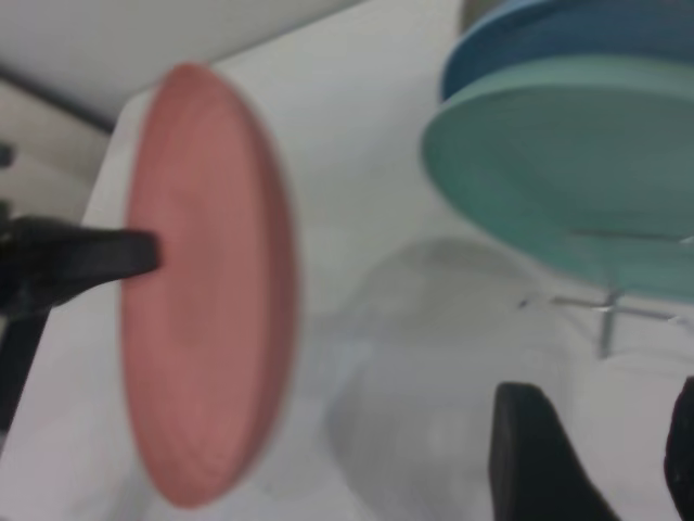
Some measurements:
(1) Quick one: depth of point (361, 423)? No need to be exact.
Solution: 479 mm.
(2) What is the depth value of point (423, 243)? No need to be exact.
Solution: 502 mm.
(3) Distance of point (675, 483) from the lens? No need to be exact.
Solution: 125 mm.
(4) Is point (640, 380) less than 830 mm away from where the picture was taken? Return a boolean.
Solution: True
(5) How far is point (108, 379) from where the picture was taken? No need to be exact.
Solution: 719 mm.
